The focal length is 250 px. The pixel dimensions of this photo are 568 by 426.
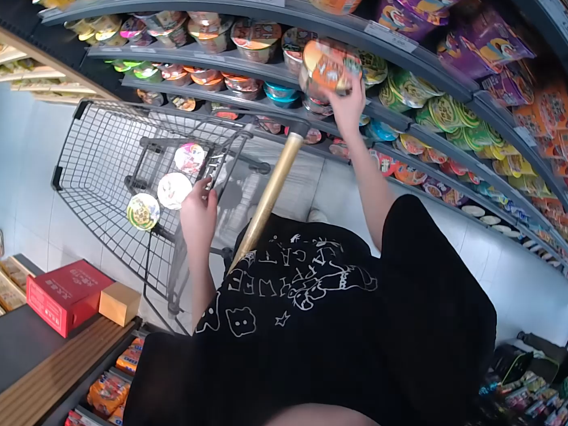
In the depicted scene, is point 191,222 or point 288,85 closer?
point 191,222

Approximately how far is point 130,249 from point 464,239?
2204 millimetres

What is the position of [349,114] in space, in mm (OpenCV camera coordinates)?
(136, -198, 465)

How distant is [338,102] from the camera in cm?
46.6

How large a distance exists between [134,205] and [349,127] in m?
0.788

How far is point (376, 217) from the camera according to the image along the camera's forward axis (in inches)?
17.56

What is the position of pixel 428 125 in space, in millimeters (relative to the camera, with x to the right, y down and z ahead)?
(460, -270, 650)

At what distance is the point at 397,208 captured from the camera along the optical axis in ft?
1.106

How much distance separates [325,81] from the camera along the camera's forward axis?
45.3 cm

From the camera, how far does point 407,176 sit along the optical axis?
127.9 centimetres

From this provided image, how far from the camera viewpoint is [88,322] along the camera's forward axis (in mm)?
975

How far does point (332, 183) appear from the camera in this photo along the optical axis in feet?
4.667

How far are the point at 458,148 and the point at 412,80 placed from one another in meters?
0.376

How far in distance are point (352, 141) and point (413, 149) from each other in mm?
620

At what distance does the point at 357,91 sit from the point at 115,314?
5.132 ft

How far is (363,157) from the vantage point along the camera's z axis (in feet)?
1.486

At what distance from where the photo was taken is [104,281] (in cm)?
124.8

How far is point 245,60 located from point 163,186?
1.724ft

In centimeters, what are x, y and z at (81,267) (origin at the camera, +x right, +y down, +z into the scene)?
(-132.8, 37.2, 120.9)
